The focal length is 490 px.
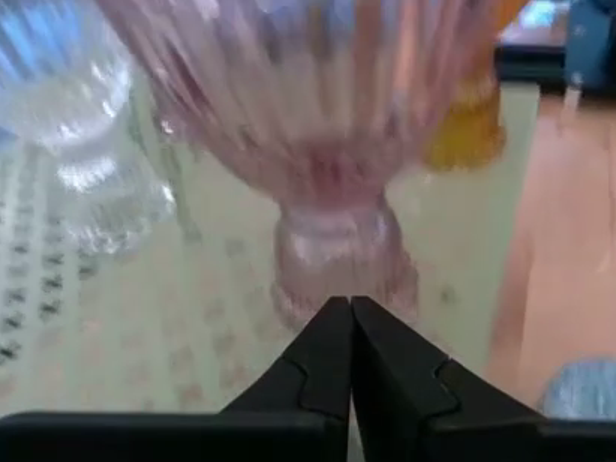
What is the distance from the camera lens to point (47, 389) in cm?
11.9

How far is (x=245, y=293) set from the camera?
0.443 feet

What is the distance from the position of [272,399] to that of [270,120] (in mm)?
48

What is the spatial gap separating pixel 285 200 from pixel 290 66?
35 millimetres

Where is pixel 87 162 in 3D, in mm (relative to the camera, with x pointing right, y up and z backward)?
(-63, 19, -138)

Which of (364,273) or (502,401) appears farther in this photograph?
(364,273)

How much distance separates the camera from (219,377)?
0.116 m

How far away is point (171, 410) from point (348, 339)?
0.177 feet

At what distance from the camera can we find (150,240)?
0.510 ft

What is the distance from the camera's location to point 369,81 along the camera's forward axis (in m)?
0.081

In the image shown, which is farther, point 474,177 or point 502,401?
point 474,177

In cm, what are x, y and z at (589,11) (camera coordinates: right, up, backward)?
(30.1, 23.5, -51.9)

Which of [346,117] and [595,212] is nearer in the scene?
[346,117]

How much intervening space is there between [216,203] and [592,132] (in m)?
0.360

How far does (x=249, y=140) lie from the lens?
91mm

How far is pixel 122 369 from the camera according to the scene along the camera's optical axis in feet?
0.397

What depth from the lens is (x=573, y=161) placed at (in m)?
0.376
